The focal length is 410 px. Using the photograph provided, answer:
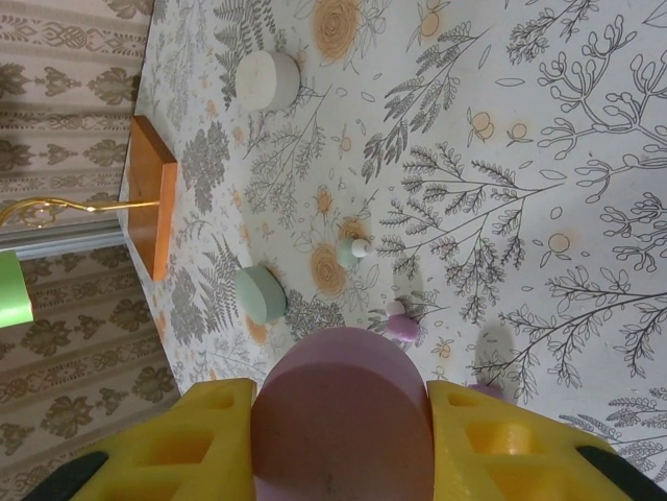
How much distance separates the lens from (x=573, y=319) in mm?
186

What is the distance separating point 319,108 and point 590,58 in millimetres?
174

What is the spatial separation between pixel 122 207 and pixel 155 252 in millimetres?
79

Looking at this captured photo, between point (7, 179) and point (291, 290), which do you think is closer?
point (291, 290)

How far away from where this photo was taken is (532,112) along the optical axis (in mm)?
183

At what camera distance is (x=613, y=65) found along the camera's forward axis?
157mm

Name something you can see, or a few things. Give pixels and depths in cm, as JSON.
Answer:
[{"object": "purple case", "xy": [339, 386], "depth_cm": 7.9}, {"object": "pink-purple earbud", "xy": [401, 327], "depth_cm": 25.2}, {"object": "whitish-green earbud", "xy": [357, 249], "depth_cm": 27.3}]

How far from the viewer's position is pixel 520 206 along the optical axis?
0.639 feet

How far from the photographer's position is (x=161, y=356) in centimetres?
78.0

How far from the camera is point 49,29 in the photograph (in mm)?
465

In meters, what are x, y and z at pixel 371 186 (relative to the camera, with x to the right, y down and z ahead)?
(0.023, -0.042, 0.267)

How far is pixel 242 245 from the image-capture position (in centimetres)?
41.7

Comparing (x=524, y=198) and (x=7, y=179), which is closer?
(x=524, y=198)

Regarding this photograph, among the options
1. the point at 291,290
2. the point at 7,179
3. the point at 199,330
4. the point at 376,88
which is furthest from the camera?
the point at 7,179

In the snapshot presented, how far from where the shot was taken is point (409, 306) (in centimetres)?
26.1

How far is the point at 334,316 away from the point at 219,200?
199 millimetres

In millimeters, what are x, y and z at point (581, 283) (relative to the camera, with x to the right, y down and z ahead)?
(110, 15, 181)

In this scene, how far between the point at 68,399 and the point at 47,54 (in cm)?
53.0
